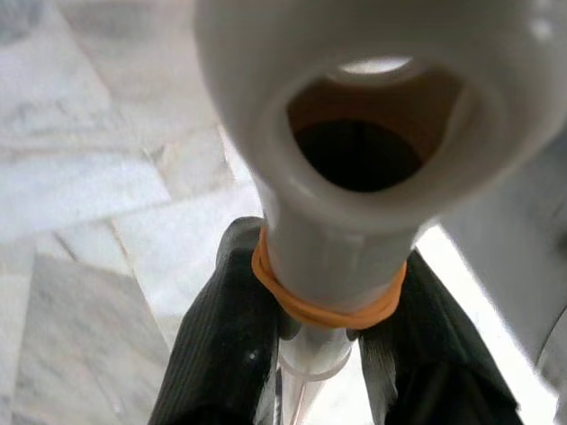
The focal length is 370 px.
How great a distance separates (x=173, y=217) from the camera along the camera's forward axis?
68.0 cm

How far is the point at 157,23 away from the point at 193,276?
44.6 centimetres

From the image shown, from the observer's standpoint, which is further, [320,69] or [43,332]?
[43,332]

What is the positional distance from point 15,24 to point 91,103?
0.16m

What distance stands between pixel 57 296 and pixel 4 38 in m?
0.48

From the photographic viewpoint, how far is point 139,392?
0.79 meters

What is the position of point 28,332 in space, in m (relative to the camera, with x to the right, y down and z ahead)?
(-0.535, 0.251, 0.771)

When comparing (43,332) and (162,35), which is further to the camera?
(43,332)

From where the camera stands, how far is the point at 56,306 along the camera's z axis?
0.75m

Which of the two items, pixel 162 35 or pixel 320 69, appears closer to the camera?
pixel 320 69

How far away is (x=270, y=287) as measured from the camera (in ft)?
0.21

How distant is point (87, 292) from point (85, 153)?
0.28 m

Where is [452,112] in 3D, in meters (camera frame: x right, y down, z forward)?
(0.031, -0.019, 0.067)

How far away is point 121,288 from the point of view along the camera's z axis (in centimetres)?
72.6

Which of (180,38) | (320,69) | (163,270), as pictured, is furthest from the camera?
(163,270)

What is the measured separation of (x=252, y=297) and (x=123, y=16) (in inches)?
26.03

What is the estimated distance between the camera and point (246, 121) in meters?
0.06

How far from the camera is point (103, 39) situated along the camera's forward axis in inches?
23.38

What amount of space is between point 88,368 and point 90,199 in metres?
0.38

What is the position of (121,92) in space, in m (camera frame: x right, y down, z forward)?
(-0.275, -0.205, 0.619)

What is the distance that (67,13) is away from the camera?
1.921 ft

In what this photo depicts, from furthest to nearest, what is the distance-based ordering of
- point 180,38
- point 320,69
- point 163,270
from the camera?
point 163,270
point 180,38
point 320,69

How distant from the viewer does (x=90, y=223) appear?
69.2cm
